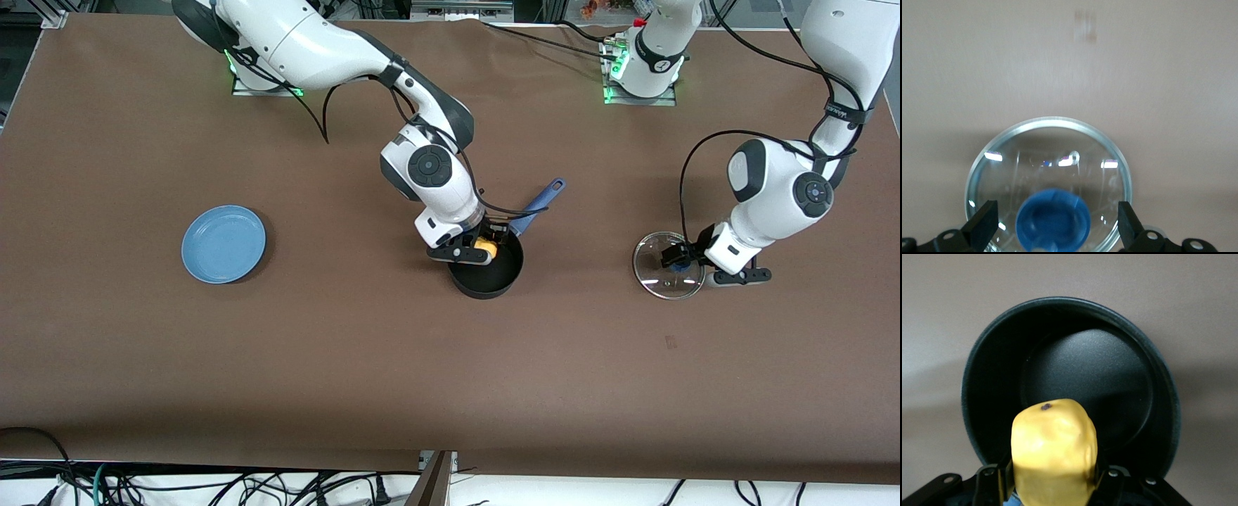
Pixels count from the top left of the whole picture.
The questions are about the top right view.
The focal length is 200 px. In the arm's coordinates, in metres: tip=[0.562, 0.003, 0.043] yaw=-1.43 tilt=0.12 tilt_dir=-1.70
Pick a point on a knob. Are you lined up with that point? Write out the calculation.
Knob: at (1053, 219)
Going straight down, the gripper lands at: (1057, 197)
Error right in the image ≈ -0.005 m
Error up in the image ≈ -0.020 m
Image right, in the arm's axes = (cos(yaw), sin(yaw)) = (cos(-1.43), sin(-1.43)) = (0.140, -0.990)
Image up, in the arm's axes = (-sin(yaw), cos(yaw)) = (0.990, 0.140)
Move = error right * image right + error up * image up = -0.005 * (0.140, -0.990) + (-0.020) * (0.990, 0.140) = (-0.021, 0.002) m
Target = tip + move = (0.562, 0.003) + (-0.021, 0.002) = (0.541, 0.005) m
Distance to move = sqrt((-0.021)^2 + 0.002^2) = 0.021 m
Lined up (within 0.02 m)? 0.021 >= 0.02, so no
